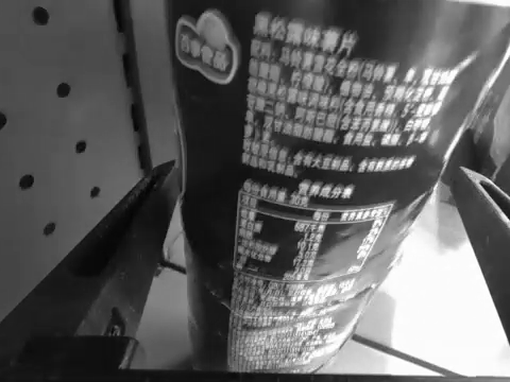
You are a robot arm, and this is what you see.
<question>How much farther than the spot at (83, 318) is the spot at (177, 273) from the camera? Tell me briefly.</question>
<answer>Around 15.9 cm, I think.</answer>
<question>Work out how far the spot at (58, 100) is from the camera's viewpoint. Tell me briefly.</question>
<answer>Approximately 12.9 cm.</answer>
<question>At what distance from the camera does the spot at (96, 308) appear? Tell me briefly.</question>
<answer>Around 7.5 cm.</answer>
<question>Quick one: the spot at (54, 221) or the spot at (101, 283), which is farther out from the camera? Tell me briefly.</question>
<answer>Probably the spot at (54, 221).</answer>
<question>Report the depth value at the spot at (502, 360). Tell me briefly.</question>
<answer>19.8 cm from the camera.</answer>
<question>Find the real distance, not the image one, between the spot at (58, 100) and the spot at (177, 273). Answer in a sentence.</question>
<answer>It's about 13.4 cm.</answer>
